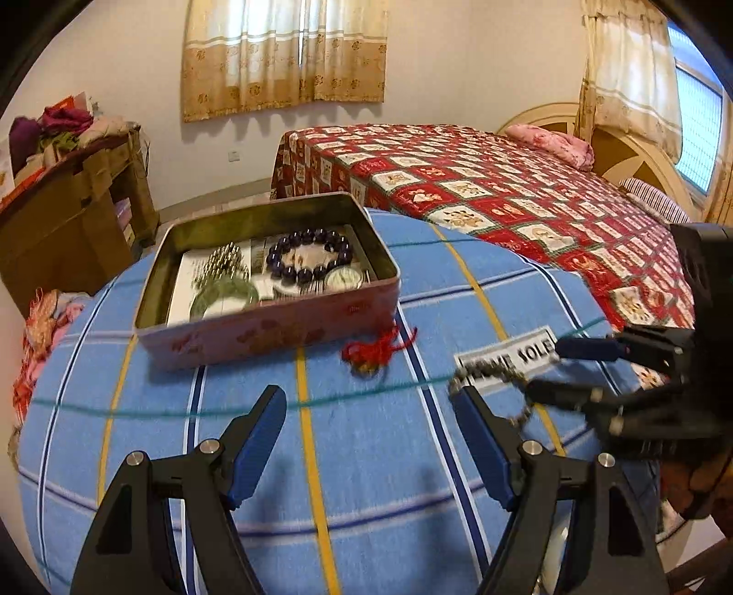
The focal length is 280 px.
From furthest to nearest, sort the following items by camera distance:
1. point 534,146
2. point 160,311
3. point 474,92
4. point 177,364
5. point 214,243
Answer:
point 474,92, point 534,146, point 214,243, point 160,311, point 177,364

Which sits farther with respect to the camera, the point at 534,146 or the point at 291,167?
the point at 534,146

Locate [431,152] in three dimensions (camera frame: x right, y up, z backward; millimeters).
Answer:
(190, 504, -754)

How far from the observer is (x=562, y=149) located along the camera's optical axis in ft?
4.026

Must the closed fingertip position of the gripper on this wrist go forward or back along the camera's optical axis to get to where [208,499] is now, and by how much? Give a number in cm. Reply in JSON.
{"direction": "back", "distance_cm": 7.9}

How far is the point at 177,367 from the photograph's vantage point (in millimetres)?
174

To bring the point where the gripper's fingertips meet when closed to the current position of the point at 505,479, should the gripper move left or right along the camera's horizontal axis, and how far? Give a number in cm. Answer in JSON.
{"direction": "right", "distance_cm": 3.9}

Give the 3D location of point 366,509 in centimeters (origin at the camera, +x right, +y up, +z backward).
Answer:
(-0.2, -10.4, -12.5)

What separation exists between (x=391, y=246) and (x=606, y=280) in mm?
305

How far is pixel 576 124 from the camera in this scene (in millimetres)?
1283

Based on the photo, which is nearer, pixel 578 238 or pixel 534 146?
pixel 578 238

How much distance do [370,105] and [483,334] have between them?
2363 mm

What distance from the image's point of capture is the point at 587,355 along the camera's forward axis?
0.165 m

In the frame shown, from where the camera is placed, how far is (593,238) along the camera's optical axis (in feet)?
1.315

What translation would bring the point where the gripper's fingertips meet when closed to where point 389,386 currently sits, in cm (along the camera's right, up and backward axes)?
(1.3, -1.2, -5.2)

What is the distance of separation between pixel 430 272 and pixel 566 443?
19.3cm

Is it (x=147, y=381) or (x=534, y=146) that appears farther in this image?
(x=534, y=146)

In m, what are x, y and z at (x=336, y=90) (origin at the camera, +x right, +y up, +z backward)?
(-0.246, 1.647, -1.564)

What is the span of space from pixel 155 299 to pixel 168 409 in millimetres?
96

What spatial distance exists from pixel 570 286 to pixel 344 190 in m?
0.593

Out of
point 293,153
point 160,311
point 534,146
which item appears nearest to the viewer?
point 160,311

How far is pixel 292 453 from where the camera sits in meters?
0.146

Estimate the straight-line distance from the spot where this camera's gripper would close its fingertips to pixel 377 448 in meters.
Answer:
0.048

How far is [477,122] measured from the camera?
6.755 feet

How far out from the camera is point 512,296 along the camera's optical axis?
23.6 centimetres

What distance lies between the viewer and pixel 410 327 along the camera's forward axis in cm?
22.0

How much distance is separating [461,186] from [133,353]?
0.565 m
